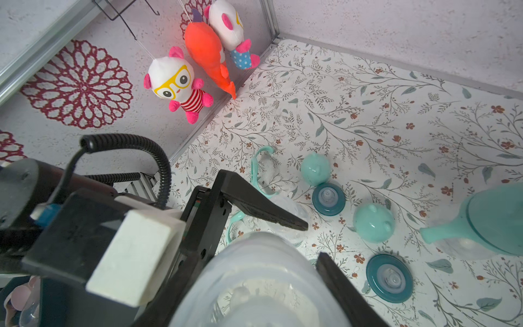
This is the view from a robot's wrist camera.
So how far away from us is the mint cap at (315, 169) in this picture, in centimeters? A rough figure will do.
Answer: 40 cm
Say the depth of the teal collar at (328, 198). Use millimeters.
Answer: 375 mm
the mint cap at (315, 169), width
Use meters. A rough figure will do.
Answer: 0.07 m
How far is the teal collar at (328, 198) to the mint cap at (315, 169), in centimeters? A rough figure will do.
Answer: 6 cm
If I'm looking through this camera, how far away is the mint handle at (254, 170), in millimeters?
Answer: 441 mm
